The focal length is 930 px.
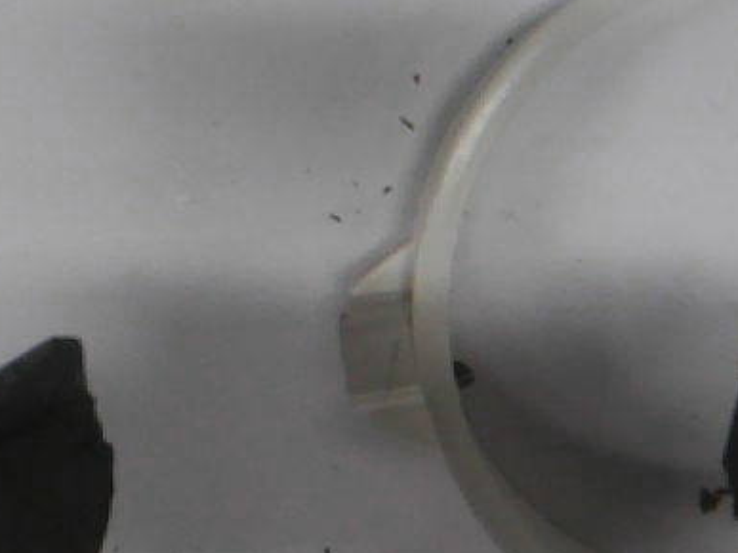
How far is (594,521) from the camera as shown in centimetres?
16.9

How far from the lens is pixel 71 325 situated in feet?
0.54

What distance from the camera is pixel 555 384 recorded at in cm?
16.6

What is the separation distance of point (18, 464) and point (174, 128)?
75mm

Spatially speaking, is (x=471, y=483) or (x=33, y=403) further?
(x=471, y=483)

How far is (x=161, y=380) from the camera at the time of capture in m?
0.17

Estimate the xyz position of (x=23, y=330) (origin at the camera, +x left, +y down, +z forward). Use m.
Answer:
(0.058, 0.009, 0.163)

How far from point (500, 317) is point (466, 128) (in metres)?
0.03

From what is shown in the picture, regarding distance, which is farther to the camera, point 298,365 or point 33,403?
point 298,365

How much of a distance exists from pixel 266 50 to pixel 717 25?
0.08 meters

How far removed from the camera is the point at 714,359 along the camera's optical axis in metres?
0.17

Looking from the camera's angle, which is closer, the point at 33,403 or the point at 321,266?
the point at 33,403

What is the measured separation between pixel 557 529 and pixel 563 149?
67mm

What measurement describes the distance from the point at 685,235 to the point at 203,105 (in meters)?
0.09

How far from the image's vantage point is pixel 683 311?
165 mm

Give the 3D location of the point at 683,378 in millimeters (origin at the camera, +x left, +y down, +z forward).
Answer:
(-56, 18, 166)

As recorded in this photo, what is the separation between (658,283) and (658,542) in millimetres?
47

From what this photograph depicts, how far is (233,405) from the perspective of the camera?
0.17 meters

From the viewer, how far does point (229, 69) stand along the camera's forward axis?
0.16 metres

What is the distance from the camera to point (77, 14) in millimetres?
156

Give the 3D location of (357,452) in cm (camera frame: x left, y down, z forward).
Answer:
(0.2, 3.1, 16.7)
